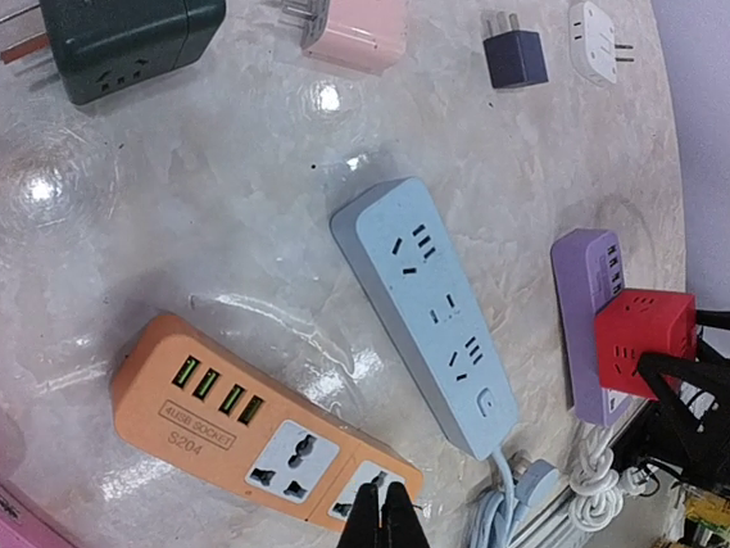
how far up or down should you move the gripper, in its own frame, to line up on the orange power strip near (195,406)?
2.6 centimeters down
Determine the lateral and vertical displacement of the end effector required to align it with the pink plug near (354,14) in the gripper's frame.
0.9 centimeters left, 11.2 centimeters up
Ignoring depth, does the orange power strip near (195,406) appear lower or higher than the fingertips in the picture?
higher
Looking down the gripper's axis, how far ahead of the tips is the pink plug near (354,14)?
14.8 centimeters
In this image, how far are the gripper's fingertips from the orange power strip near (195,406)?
9.3 centimeters
